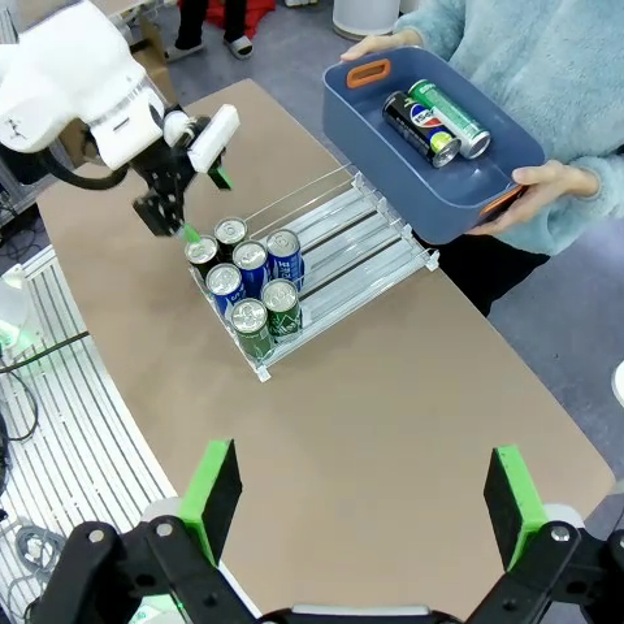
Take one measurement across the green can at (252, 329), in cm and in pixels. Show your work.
Real size ~ 4.5 cm
Edges: (235, 333), (267, 326)
Size in pixels = sqrt((267 - 235)**2 + (333 - 326)**2) = 33 px
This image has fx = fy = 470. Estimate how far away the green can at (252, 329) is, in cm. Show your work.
Distance = focal length * real size / size in pixels = 470 * 4.5 / 33 = 64.1 cm
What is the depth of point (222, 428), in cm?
71.2
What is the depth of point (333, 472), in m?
0.69
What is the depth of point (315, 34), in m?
2.43
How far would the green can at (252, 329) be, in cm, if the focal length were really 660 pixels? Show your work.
Distance = focal length * real size / size in pixels = 660 * 4.5 / 33 = 90.0 cm
